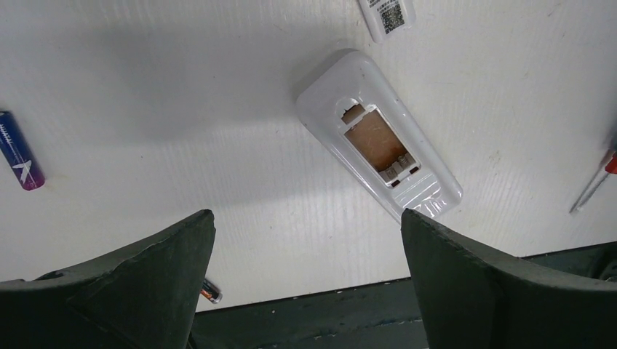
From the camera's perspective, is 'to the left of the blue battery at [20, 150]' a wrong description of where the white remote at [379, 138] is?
yes
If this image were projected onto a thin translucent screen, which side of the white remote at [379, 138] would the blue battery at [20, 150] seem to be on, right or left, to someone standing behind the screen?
right
